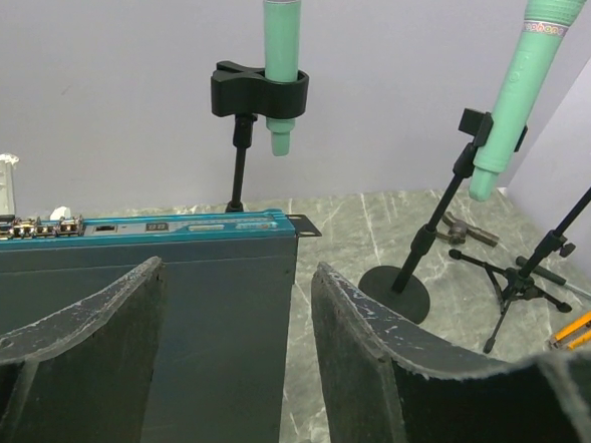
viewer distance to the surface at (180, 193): 0.736 m
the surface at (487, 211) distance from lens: 0.905 m
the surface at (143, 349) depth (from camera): 0.115 m
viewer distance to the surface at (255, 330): 0.334 m
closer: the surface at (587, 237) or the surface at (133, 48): the surface at (133, 48)
